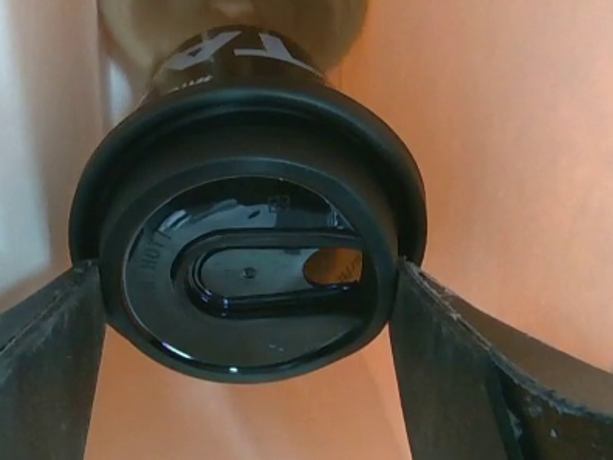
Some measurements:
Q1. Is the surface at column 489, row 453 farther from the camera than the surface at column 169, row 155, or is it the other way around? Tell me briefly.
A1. Farther: the surface at column 169, row 155

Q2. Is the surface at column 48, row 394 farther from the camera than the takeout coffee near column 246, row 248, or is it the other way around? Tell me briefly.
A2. Farther: the takeout coffee near column 246, row 248

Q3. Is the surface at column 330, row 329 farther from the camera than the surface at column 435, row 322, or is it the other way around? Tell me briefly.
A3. Farther: the surface at column 330, row 329

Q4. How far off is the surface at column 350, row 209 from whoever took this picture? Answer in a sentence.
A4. I'd say 126 millimetres.

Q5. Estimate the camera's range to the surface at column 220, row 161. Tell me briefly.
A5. Looks like 121 millimetres.

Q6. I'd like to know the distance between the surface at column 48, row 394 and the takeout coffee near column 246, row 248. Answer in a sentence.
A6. It's about 54 millimetres.

